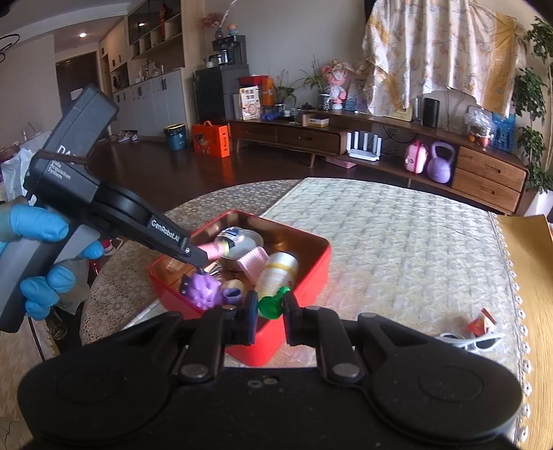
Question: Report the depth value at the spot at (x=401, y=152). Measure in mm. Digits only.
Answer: 1740

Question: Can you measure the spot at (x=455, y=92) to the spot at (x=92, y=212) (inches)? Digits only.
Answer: 81.7

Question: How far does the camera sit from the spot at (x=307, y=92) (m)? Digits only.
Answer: 2.007

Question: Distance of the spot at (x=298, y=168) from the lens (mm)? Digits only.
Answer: 2040

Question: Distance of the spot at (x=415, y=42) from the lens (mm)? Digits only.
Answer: 1166

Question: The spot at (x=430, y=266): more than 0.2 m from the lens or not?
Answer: yes

